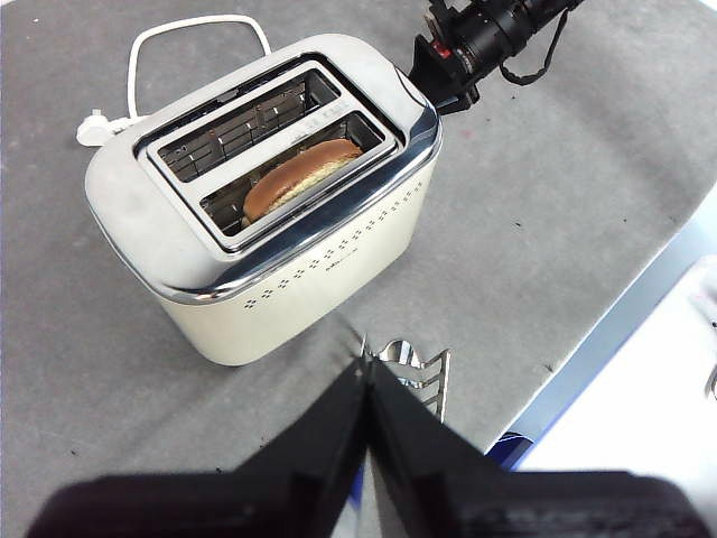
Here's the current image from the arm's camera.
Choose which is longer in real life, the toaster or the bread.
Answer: the toaster
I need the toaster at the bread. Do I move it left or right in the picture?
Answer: right
